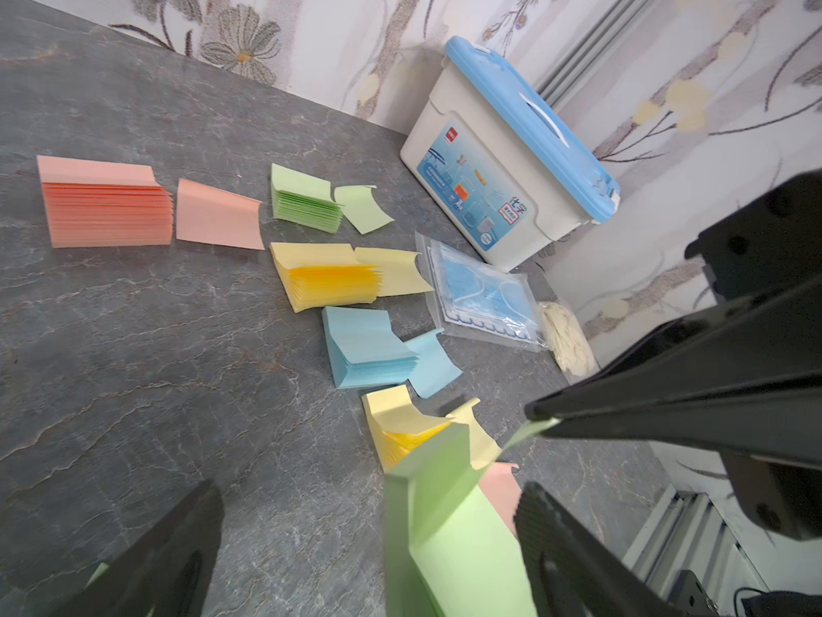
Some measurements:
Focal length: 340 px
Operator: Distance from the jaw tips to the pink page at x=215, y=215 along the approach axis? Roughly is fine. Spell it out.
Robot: Twenty-seven centimetres
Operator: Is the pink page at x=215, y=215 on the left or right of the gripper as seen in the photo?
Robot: Left
